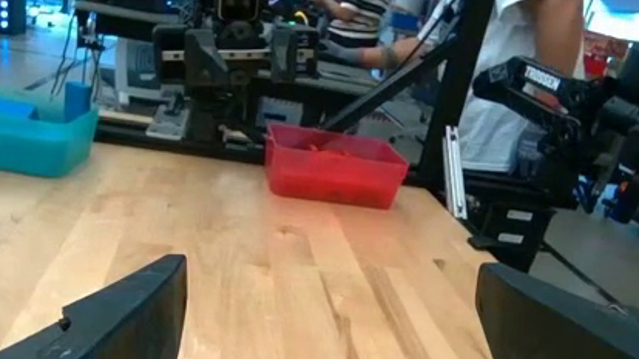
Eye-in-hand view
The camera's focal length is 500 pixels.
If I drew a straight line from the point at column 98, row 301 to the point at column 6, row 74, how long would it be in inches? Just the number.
194.4

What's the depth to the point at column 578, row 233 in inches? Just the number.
132.7

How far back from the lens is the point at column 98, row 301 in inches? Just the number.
3.1

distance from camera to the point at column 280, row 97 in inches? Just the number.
49.8

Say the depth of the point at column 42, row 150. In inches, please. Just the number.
21.7

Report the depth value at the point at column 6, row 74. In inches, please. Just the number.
163.7

